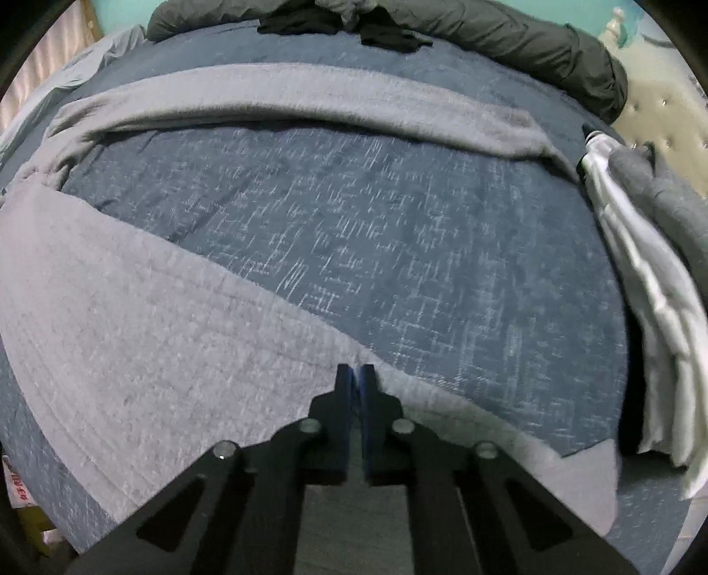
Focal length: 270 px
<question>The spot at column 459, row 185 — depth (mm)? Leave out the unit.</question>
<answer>201</answer>
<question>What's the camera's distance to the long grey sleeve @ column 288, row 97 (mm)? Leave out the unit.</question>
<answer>223</answer>
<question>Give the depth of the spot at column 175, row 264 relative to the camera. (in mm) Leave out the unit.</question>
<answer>143</answer>
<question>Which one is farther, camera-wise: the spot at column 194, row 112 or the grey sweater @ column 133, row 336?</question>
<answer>spot at column 194, row 112</answer>
